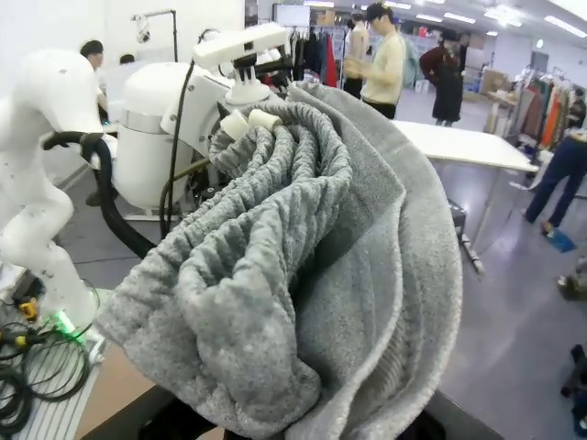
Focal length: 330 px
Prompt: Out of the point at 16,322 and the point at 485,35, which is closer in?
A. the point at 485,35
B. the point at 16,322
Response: B

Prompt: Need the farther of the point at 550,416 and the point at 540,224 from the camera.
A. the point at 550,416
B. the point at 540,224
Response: B

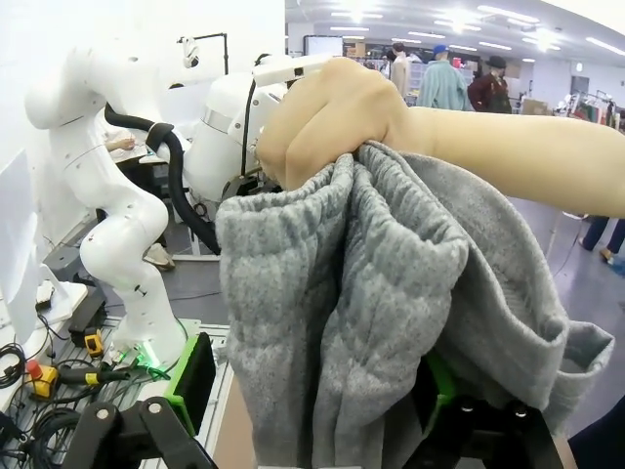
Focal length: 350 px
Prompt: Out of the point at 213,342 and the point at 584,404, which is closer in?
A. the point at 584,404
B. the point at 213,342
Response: B

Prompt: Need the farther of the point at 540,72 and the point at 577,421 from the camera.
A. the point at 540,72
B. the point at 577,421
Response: A

